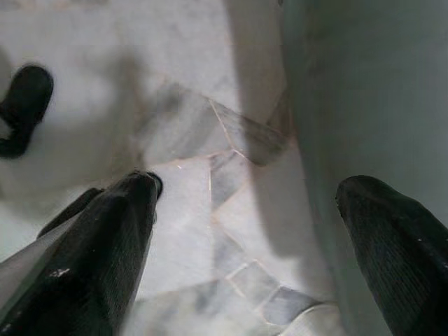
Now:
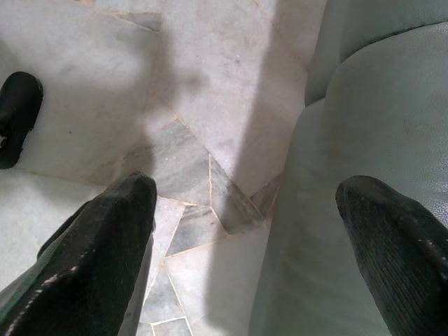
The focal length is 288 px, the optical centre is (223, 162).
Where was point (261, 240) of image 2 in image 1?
[295, 160]
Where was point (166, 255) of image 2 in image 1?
[213, 211]
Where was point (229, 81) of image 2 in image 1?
[196, 20]
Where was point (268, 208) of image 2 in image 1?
[288, 127]
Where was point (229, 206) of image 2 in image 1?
[250, 140]
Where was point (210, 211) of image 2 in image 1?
[235, 153]
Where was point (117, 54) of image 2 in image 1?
[81, 43]
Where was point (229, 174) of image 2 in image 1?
[237, 111]
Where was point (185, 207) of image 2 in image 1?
[210, 159]
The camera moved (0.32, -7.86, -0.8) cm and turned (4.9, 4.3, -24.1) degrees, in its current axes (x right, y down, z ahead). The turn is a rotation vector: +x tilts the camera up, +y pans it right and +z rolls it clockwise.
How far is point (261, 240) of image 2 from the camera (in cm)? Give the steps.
Same point in image 1: (295, 160)
Lens distortion: small
Corrected for the turn = (295, 160) rotated by (-4.9, -4.3, 24.1) degrees = (263, 209)
Shift in y = 209 − 240 = -31 px
Pixels from centre = 209 − 162 = 47 px
Depth = (focal length × move down − pixels from centre × move ahead) ÷ shift = (288 × (-7.86) − 47 × (-0.8)) ÷ (-31) = (-2263.68 − (-37.6)) ÷ (-31) = -2226.08 ÷ (-31) = 71.8 cm
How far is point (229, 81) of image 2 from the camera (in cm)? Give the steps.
Same point in image 1: (196, 20)
Lens distortion: small
Corrected for the turn = (196, 20) rotated by (-4.9, -4.3, 24.1) degrees = (230, 45)
Shift in y = 45 − 81 = -36 px
Pixels from centre = 45 − 162 = -117 px
Depth = (focal length × move down − pixels from centre × move ahead) ÷ shift = (288 × (-7.86) − (-117) × (-0.8)) ÷ (-36) = (-2263.68 − 93.6) ÷ (-36) = -2357.28 ÷ (-36) = 65.5 cm
